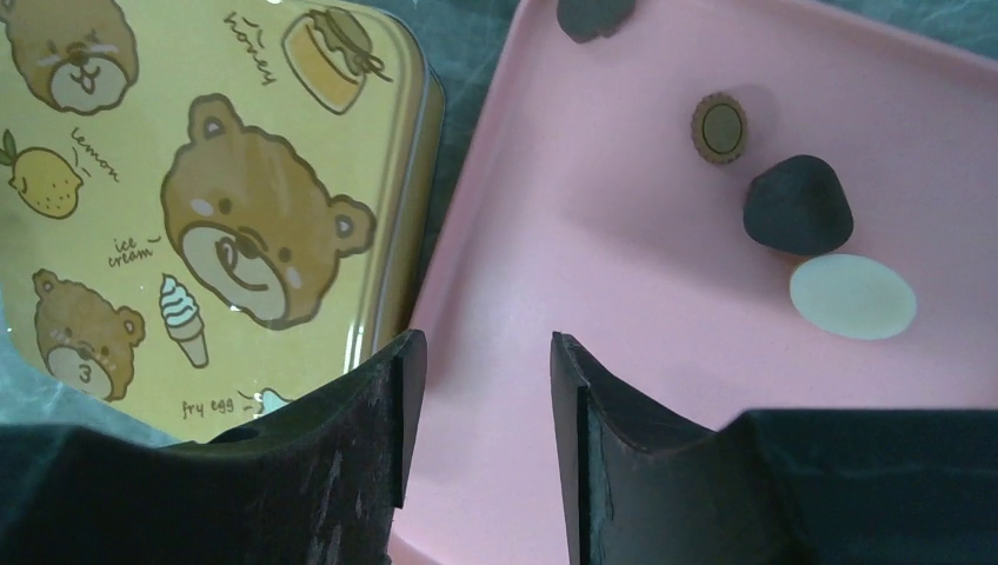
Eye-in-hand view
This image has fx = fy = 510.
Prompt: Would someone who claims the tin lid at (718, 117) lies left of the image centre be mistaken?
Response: yes

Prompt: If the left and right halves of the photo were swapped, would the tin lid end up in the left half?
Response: yes

